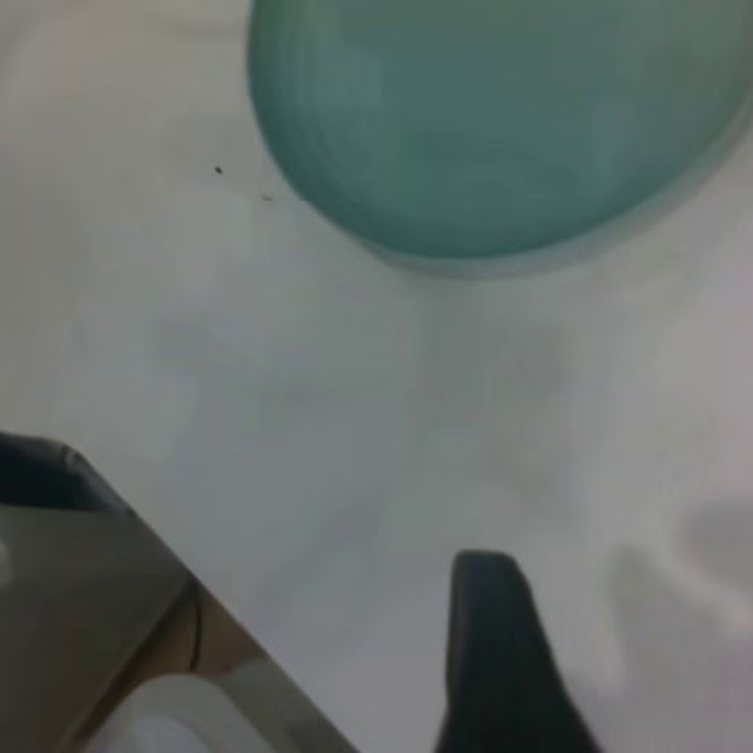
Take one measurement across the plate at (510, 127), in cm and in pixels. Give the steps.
Real size ~ 17.2 cm
Edges: (264, 137), (736, 137)
Size in pixels = 736 - 264 = 472 px
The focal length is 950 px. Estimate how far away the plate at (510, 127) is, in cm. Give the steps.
Distance from the camera = focal length * real size / size in pixels = 950 * 17.2 / 472 = 34.6 cm
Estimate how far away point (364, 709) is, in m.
0.351
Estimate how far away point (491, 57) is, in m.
0.376
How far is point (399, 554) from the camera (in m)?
0.357
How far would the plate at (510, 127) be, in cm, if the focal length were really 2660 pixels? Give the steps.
Distance from the camera = focal length * real size / size in pixels = 2660 * 17.2 / 472 = 96.9 cm
